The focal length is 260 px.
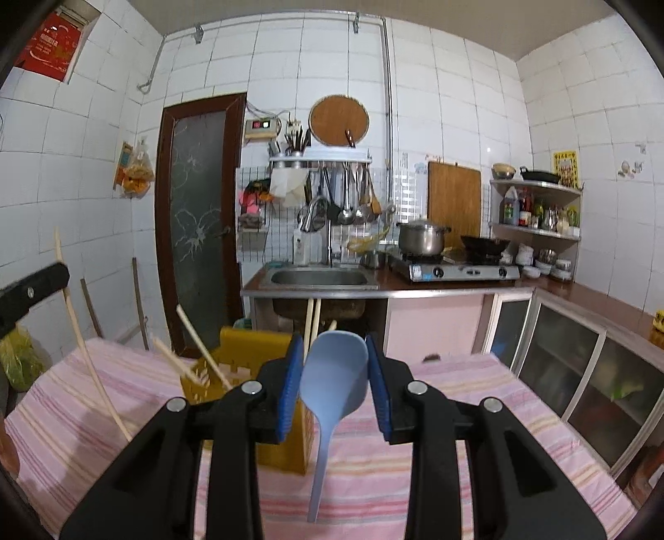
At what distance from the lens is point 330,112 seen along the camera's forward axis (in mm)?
1366

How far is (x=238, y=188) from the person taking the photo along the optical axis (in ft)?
4.747

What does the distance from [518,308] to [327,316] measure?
1.054 m

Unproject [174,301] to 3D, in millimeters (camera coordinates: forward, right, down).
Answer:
(1604, -1154, 205)

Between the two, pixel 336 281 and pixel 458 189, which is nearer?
pixel 336 281

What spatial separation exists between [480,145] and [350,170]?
1044mm

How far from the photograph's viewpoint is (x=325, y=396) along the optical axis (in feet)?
0.319

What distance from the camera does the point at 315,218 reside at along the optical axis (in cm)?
140.8

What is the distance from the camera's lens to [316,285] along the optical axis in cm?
111.7

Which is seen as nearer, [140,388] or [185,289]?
[140,388]

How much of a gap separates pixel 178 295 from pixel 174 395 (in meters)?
1.510

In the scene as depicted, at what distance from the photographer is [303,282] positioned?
3.768 ft

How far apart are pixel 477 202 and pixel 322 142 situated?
3.704ft

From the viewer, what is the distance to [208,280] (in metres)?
1.595

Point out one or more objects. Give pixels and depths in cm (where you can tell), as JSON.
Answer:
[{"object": "pot", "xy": [423, 240], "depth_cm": 118.6}, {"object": "light blue spoon", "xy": [334, 383], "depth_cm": 10.0}, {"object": "yellow holder", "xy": [244, 366], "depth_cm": 31.1}, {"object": "brown door", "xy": [199, 216], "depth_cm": 149.2}, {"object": "sink counter", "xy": [323, 278], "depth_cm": 123.1}, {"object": "pink striped cloth", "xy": [477, 398]}]

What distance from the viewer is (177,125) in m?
1.327

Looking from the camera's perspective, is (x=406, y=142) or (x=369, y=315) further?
(x=406, y=142)

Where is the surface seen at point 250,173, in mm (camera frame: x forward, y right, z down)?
(1431, -508, -614)
